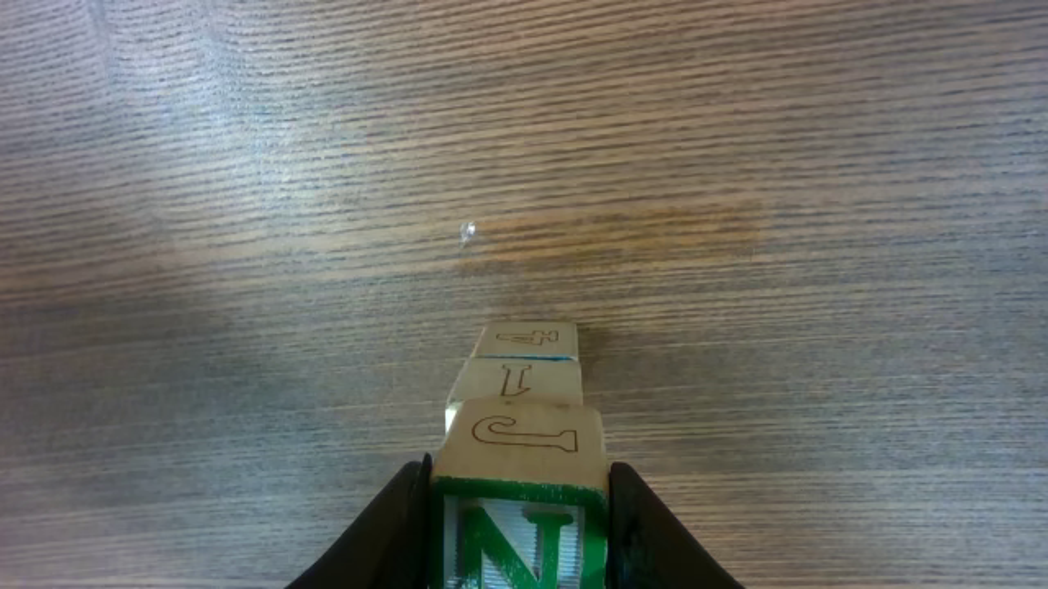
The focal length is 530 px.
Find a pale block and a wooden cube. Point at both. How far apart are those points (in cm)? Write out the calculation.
Pale block: at (536, 341), depth ≈ 15.4 cm
Wooden cube: at (521, 463), depth ≈ 9.1 cm
Difference in the image plane ≈ 1.6 cm
Depth difference = 15.4 − 9.1 = 6.3 cm
Distance = √(difference in the image plane² + depth difference²) = √(1.6² + 6.3²) = 6.5 cm
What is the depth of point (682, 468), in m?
0.182
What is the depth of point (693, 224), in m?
0.161
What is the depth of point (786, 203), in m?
0.156
